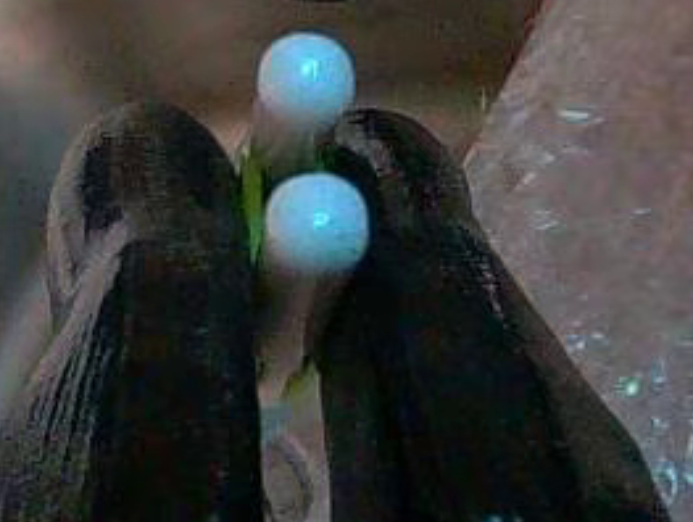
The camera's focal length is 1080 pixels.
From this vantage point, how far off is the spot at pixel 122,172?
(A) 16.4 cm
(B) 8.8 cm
(B) 8.8 cm
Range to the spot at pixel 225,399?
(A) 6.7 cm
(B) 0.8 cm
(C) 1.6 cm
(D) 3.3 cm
(A) 6.7 cm
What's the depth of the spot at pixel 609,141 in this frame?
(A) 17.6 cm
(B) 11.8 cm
(A) 17.6 cm
